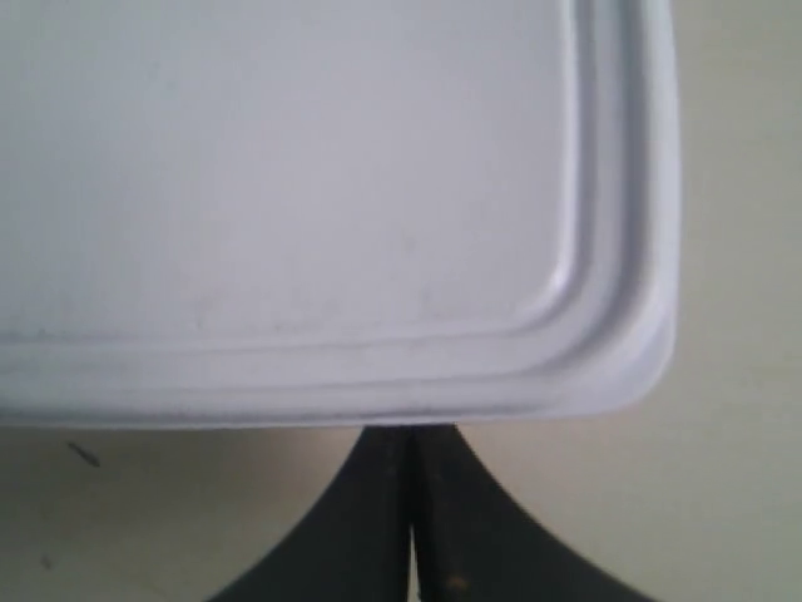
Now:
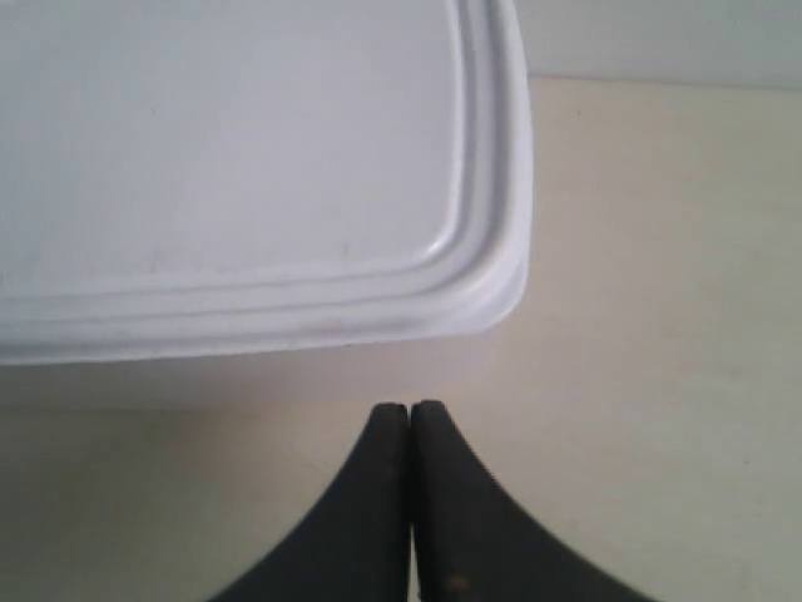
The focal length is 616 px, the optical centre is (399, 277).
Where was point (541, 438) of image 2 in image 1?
out of view
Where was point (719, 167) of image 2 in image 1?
out of view
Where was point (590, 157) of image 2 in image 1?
out of view
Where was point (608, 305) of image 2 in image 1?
out of view
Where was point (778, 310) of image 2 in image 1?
out of view
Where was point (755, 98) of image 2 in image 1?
out of view
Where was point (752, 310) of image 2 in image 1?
out of view
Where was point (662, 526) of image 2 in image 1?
out of view
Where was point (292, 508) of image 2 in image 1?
out of view
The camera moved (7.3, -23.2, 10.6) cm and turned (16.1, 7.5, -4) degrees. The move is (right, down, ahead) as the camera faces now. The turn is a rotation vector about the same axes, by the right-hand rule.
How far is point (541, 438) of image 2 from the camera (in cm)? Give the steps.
In image 1: out of view, so can't triangulate
Depth: about 17.2 cm
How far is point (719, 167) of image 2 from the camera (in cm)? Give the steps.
In image 1: out of view, so can't triangulate
Depth: about 20.7 cm
